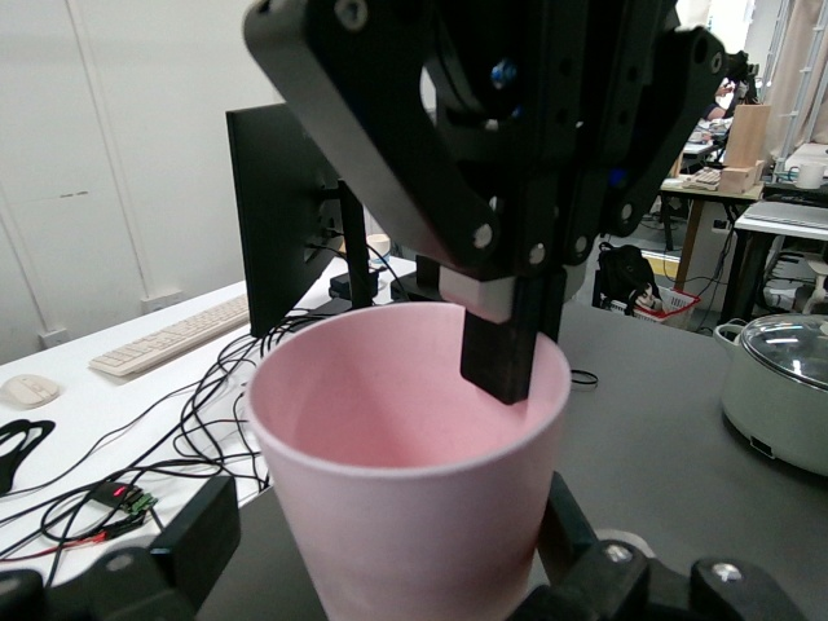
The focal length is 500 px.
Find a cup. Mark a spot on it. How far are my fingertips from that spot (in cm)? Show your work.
Where the fingertips would meet: pixel (386, 505), depth: about 16.4 cm
Cup: pixel (414, 490), depth: about 9.5 cm
Forward = object depth - fingertip depth = 9.5 - 16.4 = -6.9 cm
Right of the fingertips: about 1.0 cm
Down from the fingertips: about -2.9 cm
Distance = sqrt(forward^2 + right^2 + down^2) = sqrt((-6.9)^2 + 1.0^2 + (-2.9)^2) = 7.6 cm
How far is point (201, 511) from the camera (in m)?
0.126
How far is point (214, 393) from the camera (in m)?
0.883
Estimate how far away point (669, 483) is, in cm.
65.9
